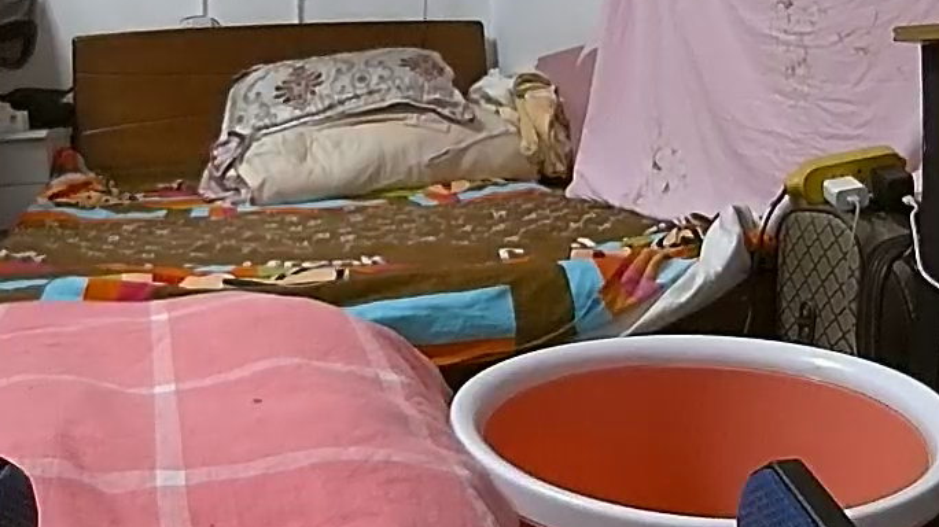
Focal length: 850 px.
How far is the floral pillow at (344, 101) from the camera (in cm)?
254.7
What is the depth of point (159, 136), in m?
2.738
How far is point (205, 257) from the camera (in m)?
1.503
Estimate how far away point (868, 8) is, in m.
1.212
